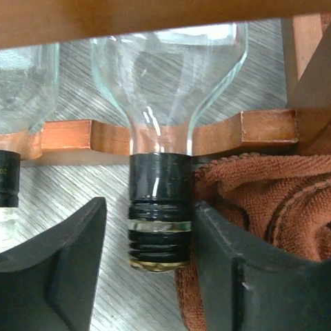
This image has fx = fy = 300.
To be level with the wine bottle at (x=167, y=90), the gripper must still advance 2.2 centimeters.
